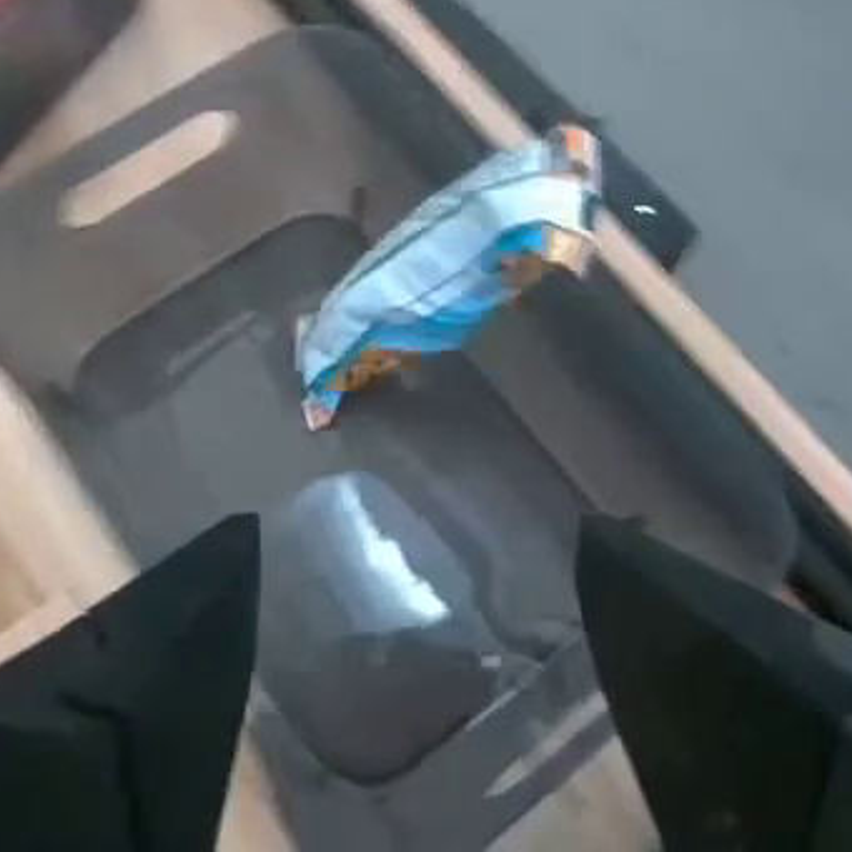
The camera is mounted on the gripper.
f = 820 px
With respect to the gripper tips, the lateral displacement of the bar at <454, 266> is 2 cm to the right.
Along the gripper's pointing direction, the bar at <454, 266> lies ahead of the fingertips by 11 cm.
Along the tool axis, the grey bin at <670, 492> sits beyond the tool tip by 13 cm.
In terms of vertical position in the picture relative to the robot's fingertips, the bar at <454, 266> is further up.
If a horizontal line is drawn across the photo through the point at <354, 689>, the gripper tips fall above it.
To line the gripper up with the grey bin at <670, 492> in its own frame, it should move 9 cm to the right and 6 cm down.
